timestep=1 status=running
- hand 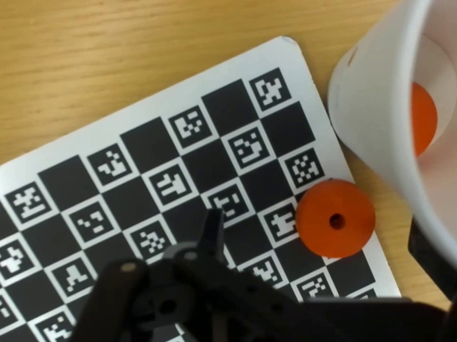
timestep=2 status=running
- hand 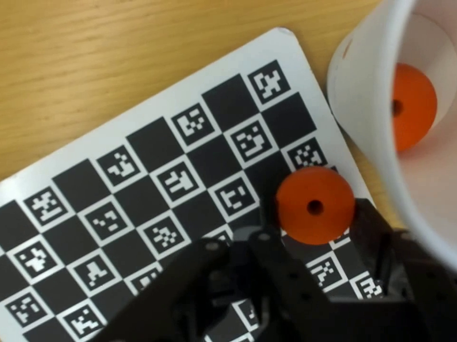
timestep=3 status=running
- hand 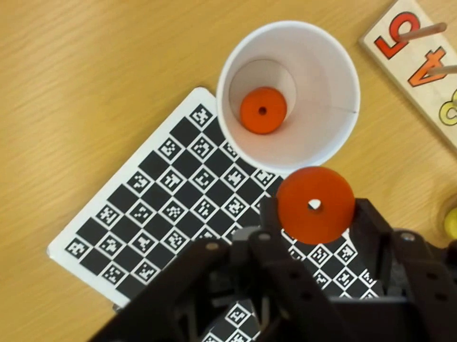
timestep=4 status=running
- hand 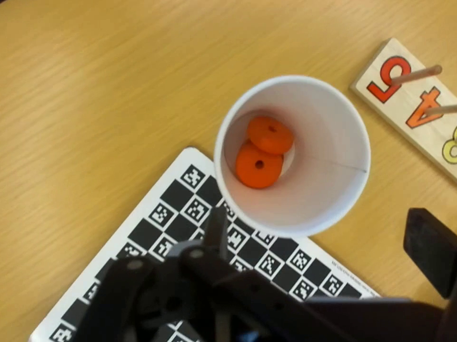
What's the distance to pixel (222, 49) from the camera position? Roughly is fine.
About 28 cm.
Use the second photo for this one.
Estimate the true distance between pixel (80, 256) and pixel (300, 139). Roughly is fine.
About 12 cm.
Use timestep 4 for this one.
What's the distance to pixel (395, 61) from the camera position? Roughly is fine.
About 29 cm.
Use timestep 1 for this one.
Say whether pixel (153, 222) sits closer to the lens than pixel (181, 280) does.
No.
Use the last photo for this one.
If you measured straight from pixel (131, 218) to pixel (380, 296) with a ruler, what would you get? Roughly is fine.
About 24 cm.
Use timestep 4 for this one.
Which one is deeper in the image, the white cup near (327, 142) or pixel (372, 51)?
Pixel (372, 51).
